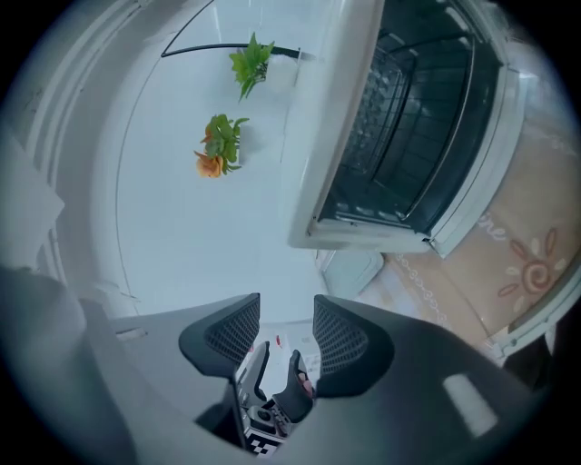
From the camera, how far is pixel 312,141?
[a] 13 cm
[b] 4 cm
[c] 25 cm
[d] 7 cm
d
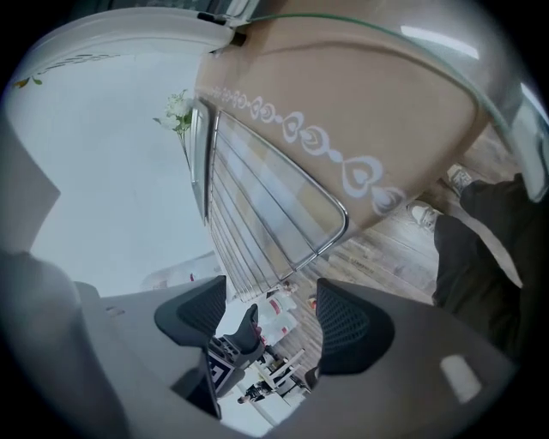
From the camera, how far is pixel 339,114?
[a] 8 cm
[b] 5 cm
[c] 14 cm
b
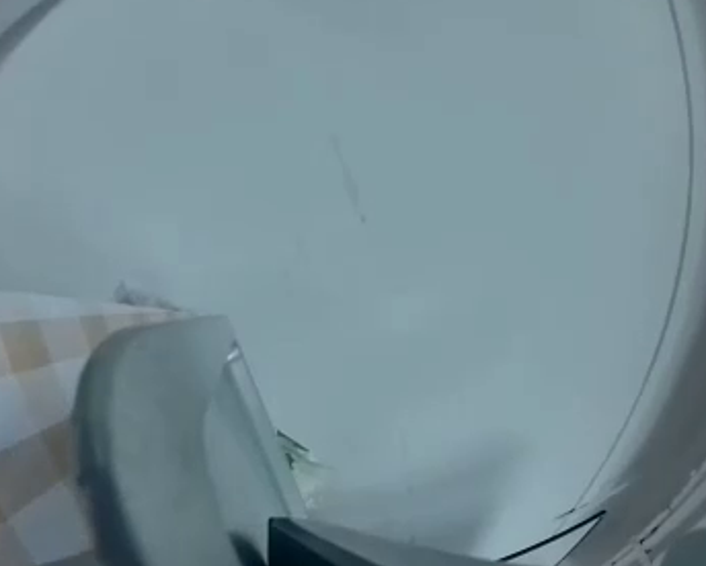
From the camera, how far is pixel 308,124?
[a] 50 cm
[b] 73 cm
a
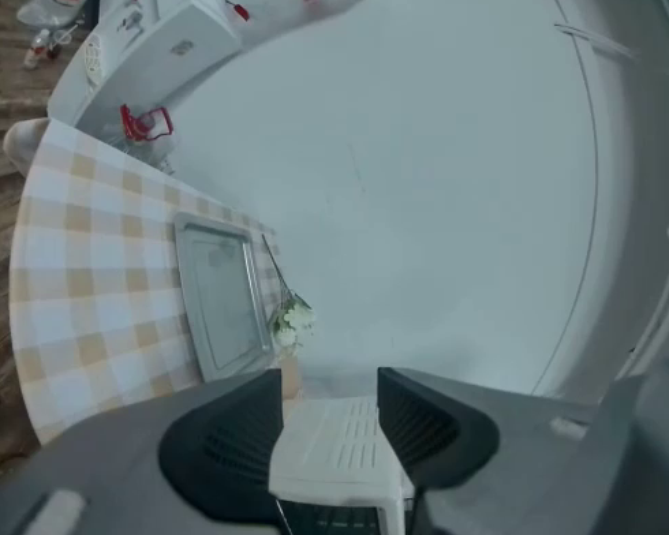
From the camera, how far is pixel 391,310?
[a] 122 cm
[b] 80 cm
b
